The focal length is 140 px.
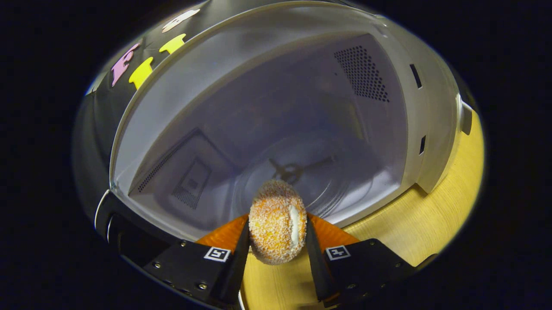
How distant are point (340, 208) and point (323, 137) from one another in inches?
7.14

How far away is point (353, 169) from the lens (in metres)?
0.181

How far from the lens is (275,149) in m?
0.356

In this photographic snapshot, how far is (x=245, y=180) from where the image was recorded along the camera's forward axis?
0.313 meters

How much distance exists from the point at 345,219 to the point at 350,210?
0.014 metres

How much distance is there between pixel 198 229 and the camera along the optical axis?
0.509ft

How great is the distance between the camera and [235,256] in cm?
6.5

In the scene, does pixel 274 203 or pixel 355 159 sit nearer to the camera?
pixel 274 203

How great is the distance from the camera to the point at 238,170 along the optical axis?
35.6 centimetres

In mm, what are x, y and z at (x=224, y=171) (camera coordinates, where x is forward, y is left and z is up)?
(345, 139, -41)

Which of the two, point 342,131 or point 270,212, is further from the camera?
point 342,131

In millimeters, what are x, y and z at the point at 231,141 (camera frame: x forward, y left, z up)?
(333, 114, 46)

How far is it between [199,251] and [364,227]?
0.629ft

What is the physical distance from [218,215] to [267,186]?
158mm

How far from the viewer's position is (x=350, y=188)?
0.161 m

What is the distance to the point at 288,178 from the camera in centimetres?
24.6

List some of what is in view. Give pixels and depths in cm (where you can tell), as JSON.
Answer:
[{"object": "crumb-coated bun", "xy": [277, 227], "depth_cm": 10.3}, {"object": "wooden table", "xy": [431, 224]}, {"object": "glass turntable", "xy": [327, 189]}, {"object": "microwave oven", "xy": [431, 112]}]

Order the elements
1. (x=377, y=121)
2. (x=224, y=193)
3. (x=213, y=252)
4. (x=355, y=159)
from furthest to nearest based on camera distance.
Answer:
1. (x=224, y=193)
2. (x=355, y=159)
3. (x=377, y=121)
4. (x=213, y=252)
